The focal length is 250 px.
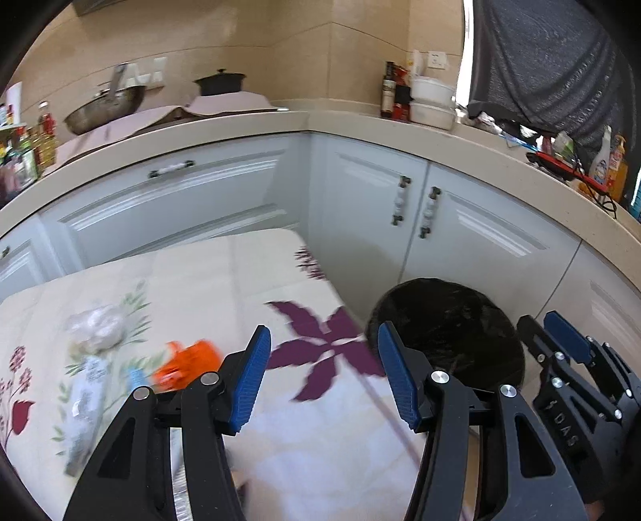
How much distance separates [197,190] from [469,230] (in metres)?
0.641

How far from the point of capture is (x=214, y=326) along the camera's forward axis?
0.230 m

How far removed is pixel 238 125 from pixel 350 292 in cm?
61.0

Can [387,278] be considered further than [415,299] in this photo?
Yes

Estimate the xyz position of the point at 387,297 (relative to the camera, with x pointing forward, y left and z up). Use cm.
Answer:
(37.6, -10.0, -4.3)

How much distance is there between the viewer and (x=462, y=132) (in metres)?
0.732

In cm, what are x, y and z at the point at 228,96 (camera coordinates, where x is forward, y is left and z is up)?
(59.5, 30.3, 55.0)

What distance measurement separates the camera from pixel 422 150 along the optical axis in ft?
1.347

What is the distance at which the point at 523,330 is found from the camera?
127 millimetres

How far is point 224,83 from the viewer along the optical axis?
0.604 metres

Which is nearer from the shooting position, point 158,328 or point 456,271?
point 158,328

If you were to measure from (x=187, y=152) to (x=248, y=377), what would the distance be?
23.20 inches

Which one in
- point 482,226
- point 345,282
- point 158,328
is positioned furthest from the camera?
point 345,282

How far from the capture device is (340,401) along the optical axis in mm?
178

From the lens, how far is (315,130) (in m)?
0.623

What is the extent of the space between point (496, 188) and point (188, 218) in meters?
0.705

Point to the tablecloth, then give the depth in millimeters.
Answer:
(208, 280), 285 millimeters

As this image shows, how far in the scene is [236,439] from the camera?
14.5 cm
